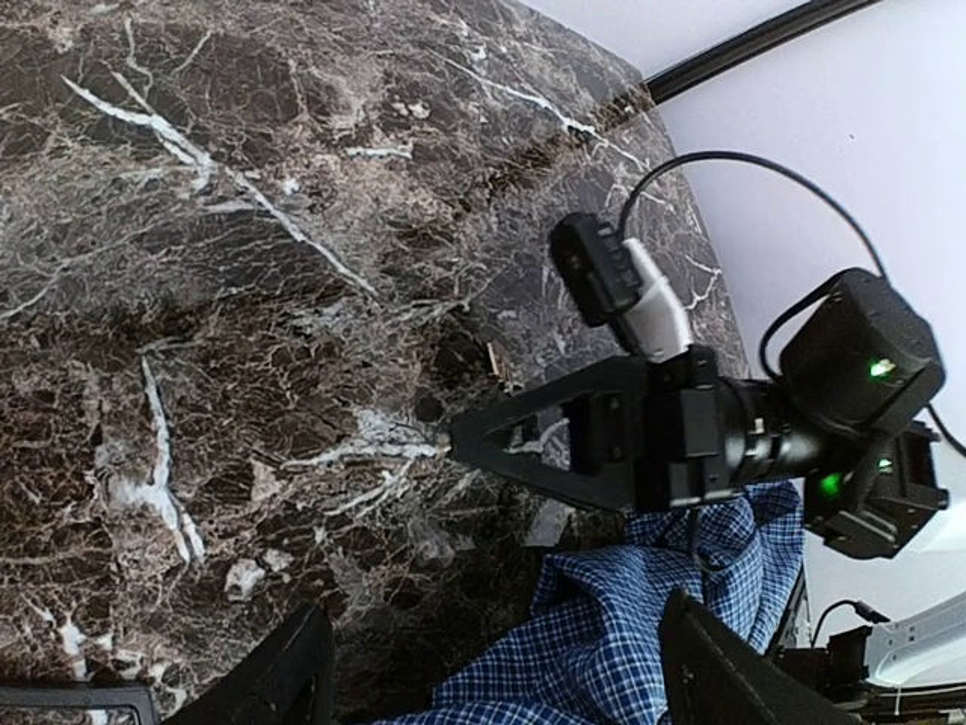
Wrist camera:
In 3D, how far are the fingertips from the cloth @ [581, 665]?
Answer:
About 4 in
